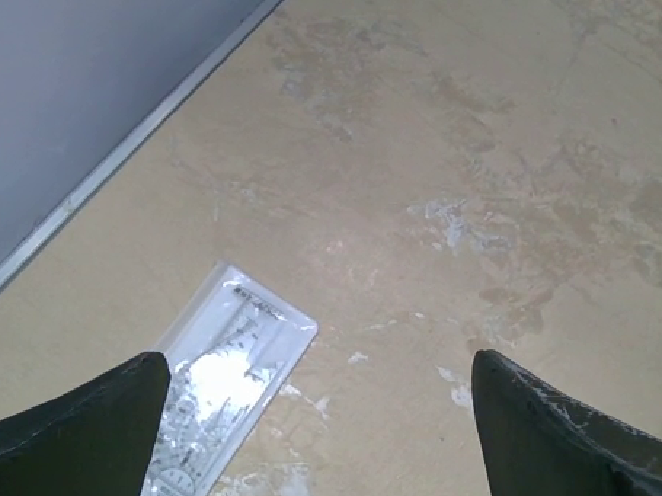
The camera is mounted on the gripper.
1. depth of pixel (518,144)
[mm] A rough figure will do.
435
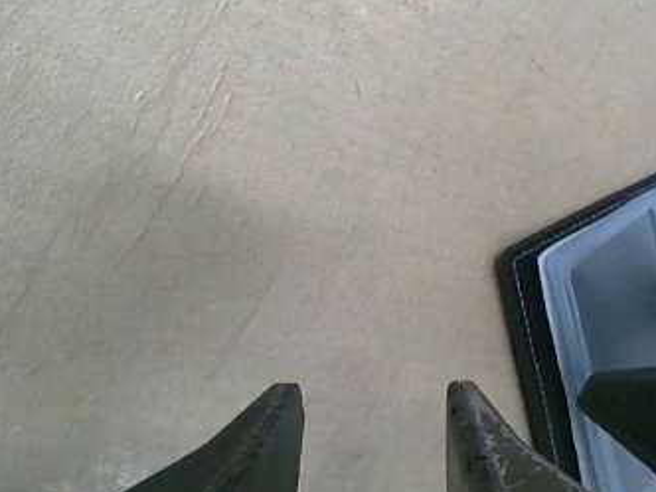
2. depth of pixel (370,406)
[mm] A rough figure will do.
206
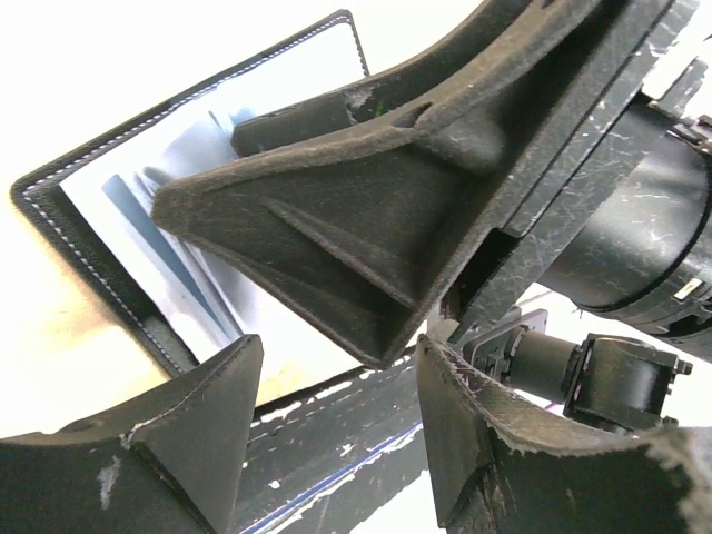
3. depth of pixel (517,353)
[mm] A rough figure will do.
426
